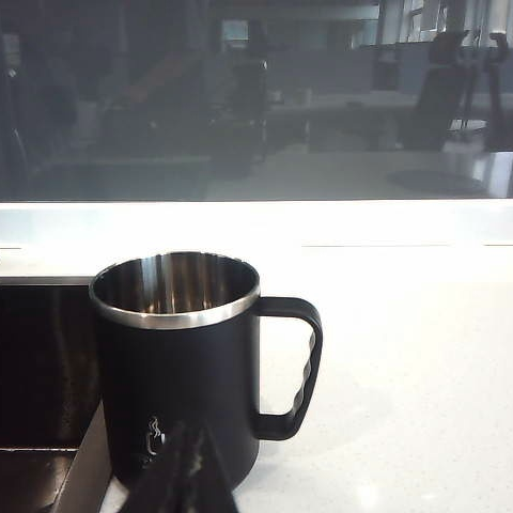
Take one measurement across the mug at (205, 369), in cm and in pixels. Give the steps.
True span ~ 10.7 cm
Edge pixels: (101, 383), (321, 355)
Span in the image = sqrt((321 - 101)**2 + (383 - 355)**2) = 222 px
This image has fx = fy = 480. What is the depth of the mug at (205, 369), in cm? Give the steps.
Distance = focal length * true span / span in the image = 480 * 10.7 / 222 = 23.1 cm
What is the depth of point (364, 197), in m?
0.620
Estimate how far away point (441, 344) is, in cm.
39.5
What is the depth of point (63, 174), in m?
0.616
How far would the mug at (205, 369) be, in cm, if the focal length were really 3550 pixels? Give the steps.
Distance = focal length * true span / span in the image = 3550 * 10.7 / 222 = 171.1 cm
